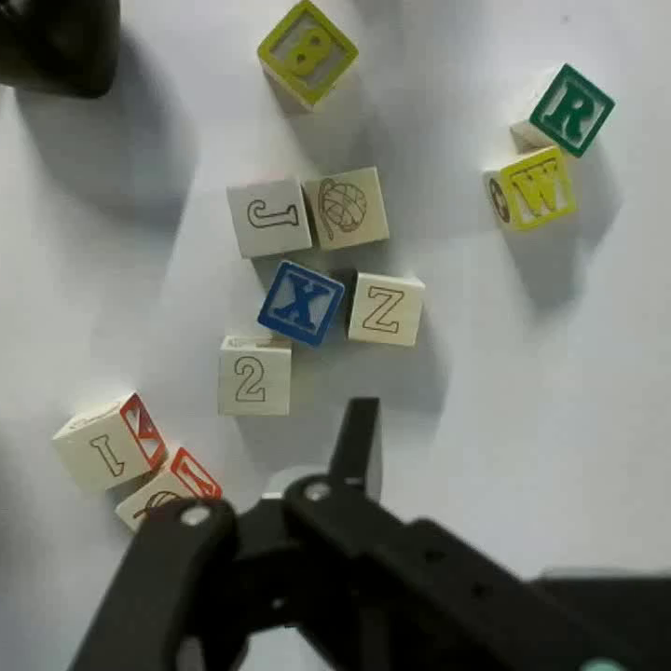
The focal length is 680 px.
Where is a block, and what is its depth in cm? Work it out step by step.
Pixel: (390, 296)
Opposite edges: (351, 305), (420, 314)
Apparent span = √((420 - 351)² + (314 - 305)²) = 70 px
Real span ≈ 3.1 cm
Distance from the camera = focal length × real span / apparent span = 680 × 3.1 / 70 = 30.1 cm
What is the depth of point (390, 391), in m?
0.338
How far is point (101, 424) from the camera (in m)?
0.287
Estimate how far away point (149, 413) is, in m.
0.319
